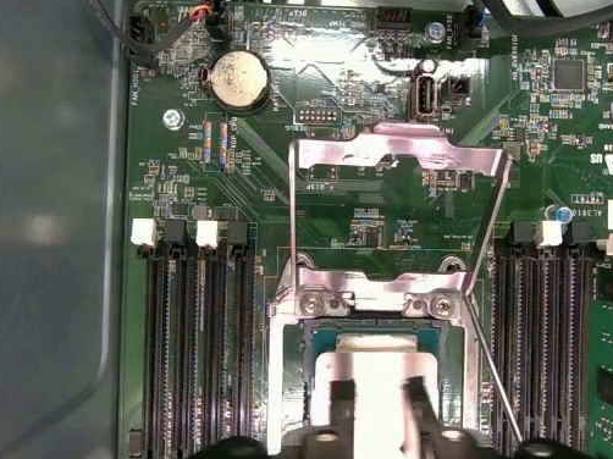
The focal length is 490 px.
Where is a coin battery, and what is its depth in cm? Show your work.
Location: (239, 81)
Endpoints: (216, 57), (264, 104)
Apparent size = sqrt((264 - 216)^2 + (104 - 57)^2) = 67 px
Real size ≈ 2.3 cm
Depth = focal length * real size / apparent size = 490 * 2.3 / 67 = 16.8 cm
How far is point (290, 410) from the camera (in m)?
0.17
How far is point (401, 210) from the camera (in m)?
0.18
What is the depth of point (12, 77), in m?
0.11
